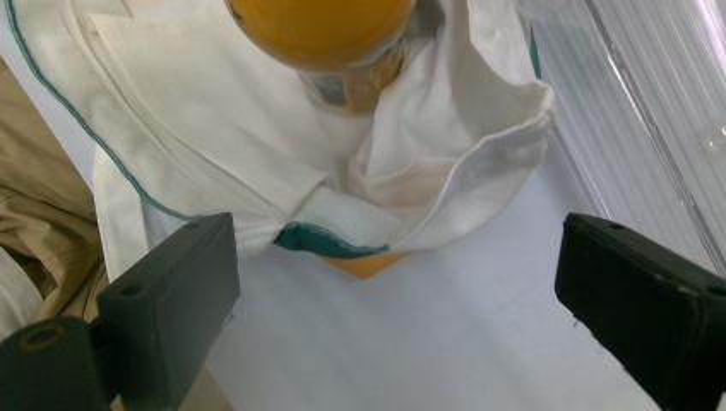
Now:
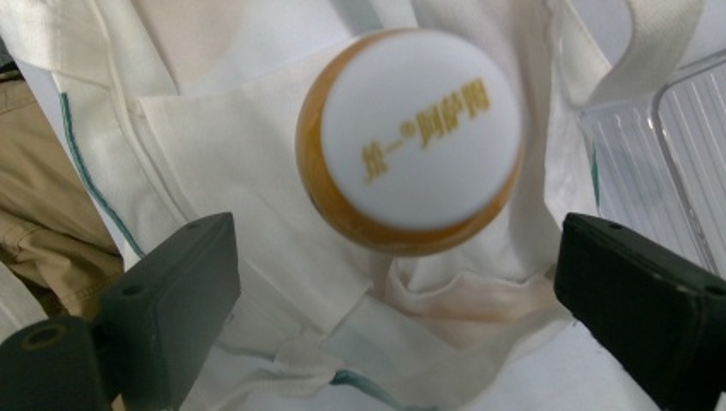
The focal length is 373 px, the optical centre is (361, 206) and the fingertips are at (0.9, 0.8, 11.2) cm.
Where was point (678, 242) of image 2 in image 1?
[626, 123]
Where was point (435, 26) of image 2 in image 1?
out of view
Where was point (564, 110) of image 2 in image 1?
out of view
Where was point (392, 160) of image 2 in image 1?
out of view
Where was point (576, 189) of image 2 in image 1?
[509, 47]
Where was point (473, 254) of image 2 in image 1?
[421, 131]
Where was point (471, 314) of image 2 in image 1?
[429, 198]
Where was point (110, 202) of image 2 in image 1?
[64, 94]
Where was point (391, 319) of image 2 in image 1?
[349, 204]
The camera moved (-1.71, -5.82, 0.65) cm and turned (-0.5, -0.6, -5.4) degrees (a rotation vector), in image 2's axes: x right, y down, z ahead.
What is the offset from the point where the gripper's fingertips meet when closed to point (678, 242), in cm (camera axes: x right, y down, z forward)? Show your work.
Same point in image 1: (626, 123)
Lens distortion: small
Without the rotation = (626, 123) rotated by (0.5, 0.6, 5.4) degrees = (639, 145)
Shift in y = 145 - 242 = -97 px
Pixels from centre = 145 - 206 = -61 px
Depth = (focal length * move down - pixels from centre * move ahead) / shift = (373 * (-5.82) - (-61) * 0.65) / (-97) = (-2170.86 - (-39.65)) / (-97) = -2131.21 / (-97) = 22.0 cm
Right of the camera ~ 18.9 cm
Down from the camera ~ 2.1 cm
From the fingertips = (right, down, depth) - fingertips = (18.9, 2.1, 22.0) - (0.9, 0.8, 11.2) = (18.0, 1.3, 10.8) cm
Would the fingertips close on that exact spot? no
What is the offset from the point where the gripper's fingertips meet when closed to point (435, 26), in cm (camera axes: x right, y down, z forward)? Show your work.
Same point in image 1: out of view, so can't triangulate
Depth by eye ~ 15.6 cm
Right of the camera = (x - centre x) * depth / focal length = (435 - 361) * 15.6 / 373 = 3.1 cm
Down from the camera = (y - centre y) * depth / focal length = (26 - 206) * 15.6 / 373 = -7.5 cm
From the fingertips = (right, down, depth) - fingertips = (3.1, -7.5, 15.6) - (0.9, 0.8, 11.2) = (2.2, -8.3, 4.4) cm
Would the fingertips close on that exact spot? no
